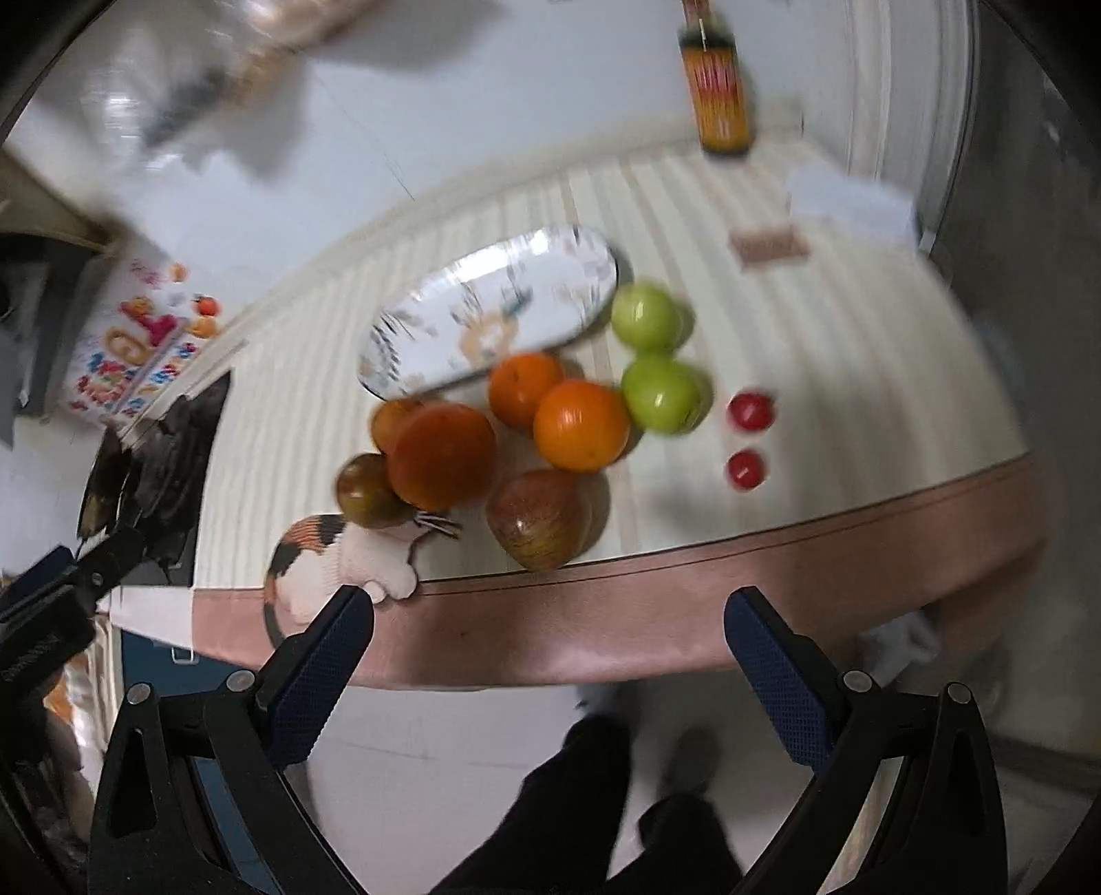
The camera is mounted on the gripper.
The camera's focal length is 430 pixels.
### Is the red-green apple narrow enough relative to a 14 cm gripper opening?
Yes

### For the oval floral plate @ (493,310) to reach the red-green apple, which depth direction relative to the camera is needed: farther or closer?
closer

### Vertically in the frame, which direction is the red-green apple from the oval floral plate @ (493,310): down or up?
down

